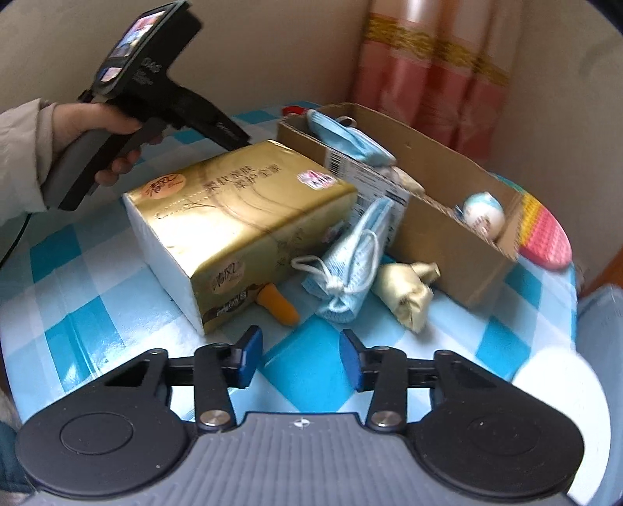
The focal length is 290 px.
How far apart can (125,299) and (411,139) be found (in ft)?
1.016

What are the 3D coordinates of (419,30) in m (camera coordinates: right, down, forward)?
(0.189, -0.383, 0.325)

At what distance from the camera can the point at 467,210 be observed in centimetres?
24.4

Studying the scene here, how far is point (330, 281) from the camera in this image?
173mm

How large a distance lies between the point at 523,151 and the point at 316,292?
99.8 centimetres

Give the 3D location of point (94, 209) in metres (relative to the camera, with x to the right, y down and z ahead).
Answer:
(-0.205, -0.057, 0.228)

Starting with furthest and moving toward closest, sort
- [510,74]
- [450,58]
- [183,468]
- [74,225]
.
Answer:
[510,74] → [450,58] → [74,225] → [183,468]

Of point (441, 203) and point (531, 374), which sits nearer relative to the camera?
point (531, 374)

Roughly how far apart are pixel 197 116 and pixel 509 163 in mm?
1030

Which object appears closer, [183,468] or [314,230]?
[183,468]

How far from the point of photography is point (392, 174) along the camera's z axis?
0.242 meters

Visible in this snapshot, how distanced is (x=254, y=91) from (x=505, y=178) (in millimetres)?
898

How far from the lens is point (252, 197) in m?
0.164

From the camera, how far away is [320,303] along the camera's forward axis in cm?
19.4

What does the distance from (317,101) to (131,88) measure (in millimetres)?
465

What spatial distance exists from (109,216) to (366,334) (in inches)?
9.52

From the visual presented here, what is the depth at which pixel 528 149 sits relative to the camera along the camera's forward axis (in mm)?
701

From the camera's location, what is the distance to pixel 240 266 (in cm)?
14.7

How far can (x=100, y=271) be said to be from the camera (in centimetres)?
18.2

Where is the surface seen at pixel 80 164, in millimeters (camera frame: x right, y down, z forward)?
(-170, -78, 163)

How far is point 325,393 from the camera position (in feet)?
0.503

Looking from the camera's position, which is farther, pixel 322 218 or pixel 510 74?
pixel 510 74

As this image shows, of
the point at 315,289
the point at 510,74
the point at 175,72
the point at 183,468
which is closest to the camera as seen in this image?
the point at 183,468
